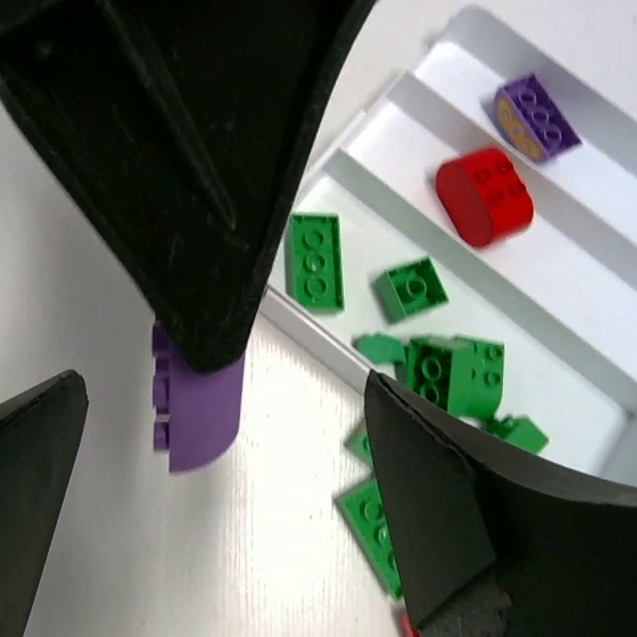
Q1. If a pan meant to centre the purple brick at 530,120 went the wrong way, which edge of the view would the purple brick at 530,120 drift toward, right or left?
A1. right

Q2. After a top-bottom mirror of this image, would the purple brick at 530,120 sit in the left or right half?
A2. right

